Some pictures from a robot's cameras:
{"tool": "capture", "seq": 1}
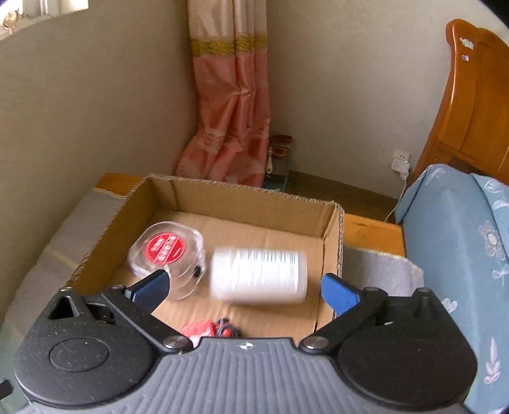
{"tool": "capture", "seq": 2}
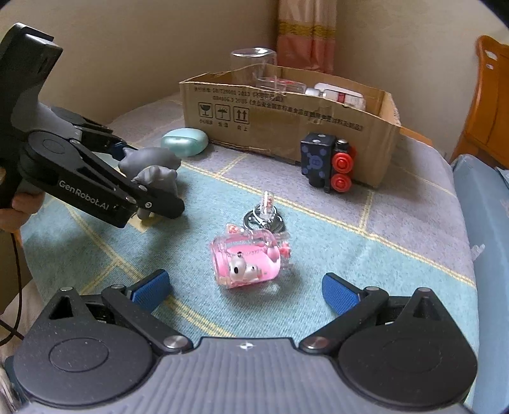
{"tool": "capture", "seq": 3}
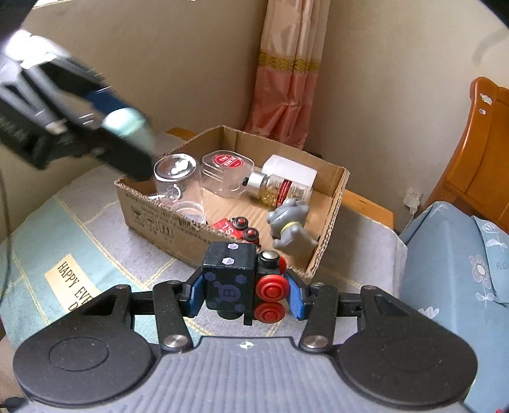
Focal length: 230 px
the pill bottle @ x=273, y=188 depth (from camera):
331 millimetres.
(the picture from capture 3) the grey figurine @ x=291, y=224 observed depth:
263 millimetres.
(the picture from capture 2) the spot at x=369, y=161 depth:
204 millimetres.
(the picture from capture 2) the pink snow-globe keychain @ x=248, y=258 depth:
122 millimetres.
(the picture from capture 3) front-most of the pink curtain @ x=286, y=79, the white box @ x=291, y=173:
The white box.
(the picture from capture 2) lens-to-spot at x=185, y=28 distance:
437 millimetres.
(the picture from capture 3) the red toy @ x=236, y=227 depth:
271 millimetres.
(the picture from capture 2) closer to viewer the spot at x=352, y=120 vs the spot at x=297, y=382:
The spot at x=297, y=382.
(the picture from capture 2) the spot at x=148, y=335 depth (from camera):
56 millimetres.
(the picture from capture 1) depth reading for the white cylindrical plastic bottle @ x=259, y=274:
214 millimetres.
